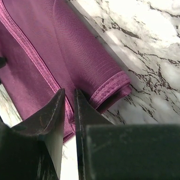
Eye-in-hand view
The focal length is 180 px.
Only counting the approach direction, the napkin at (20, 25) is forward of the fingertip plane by 7 cm.
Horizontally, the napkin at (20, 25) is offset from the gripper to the left.
